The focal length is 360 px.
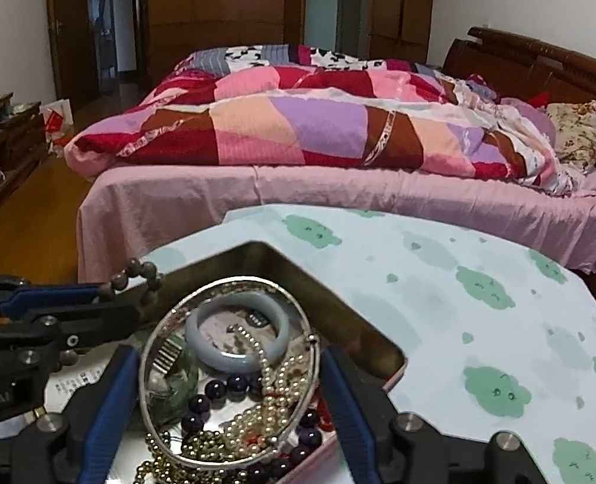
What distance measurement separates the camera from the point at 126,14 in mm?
3554

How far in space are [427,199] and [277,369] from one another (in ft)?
2.642

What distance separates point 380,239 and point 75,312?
1.023 ft

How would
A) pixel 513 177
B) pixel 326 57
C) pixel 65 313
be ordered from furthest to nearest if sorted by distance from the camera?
pixel 326 57
pixel 513 177
pixel 65 313

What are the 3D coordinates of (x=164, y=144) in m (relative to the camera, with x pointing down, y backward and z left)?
(-0.240, -0.804, 0.313)

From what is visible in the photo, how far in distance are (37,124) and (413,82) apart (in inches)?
83.73

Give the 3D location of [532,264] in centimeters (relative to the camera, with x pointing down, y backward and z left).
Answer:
(2.2, -36.7, -28.5)

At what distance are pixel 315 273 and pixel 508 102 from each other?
64.70 inches

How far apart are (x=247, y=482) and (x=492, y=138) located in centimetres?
129.3

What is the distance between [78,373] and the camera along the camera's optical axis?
18.8 centimetres

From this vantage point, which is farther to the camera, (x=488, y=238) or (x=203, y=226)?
(x=203, y=226)

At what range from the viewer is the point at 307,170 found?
2.847ft

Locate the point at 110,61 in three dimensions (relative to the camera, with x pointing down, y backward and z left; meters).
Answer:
(-2.339, -3.680, 2.229)

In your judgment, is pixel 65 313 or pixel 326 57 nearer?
pixel 65 313

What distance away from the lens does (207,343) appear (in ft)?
0.730

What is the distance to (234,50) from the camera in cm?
183.3

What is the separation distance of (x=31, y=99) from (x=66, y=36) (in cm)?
85.5

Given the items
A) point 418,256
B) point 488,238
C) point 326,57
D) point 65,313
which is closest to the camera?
point 65,313

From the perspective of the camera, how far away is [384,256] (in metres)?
0.355

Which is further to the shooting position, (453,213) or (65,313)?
(453,213)

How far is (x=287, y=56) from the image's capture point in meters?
1.844

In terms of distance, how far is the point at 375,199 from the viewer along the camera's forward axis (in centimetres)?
88.9

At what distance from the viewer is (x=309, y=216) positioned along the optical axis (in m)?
0.397
